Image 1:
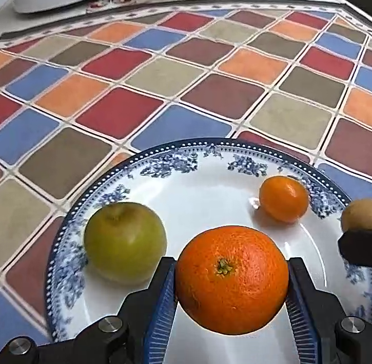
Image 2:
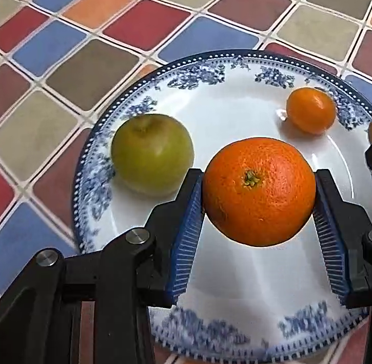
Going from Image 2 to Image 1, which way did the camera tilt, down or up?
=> up
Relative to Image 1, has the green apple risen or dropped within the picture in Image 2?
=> risen
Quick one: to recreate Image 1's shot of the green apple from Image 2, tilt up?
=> yes
